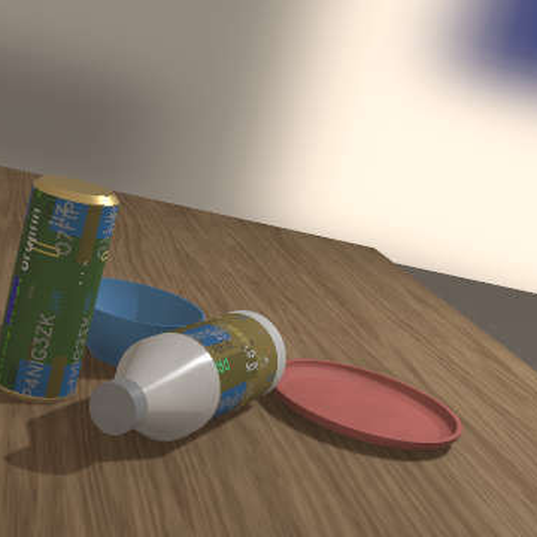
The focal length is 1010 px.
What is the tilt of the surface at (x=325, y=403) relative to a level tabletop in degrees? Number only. 1
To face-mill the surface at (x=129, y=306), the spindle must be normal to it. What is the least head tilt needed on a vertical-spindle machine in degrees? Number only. 60
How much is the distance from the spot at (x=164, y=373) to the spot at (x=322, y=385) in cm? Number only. 23.6
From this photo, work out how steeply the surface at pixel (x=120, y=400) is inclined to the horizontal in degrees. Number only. 90
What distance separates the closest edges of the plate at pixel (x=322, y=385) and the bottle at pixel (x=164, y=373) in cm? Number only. 0.8
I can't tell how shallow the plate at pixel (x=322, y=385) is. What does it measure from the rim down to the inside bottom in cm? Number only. 1.0
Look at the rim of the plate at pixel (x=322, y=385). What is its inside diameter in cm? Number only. 14.3
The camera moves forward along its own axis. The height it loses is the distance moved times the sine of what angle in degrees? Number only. 12
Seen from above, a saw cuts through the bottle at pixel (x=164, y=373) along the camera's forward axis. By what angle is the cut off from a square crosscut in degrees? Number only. 66
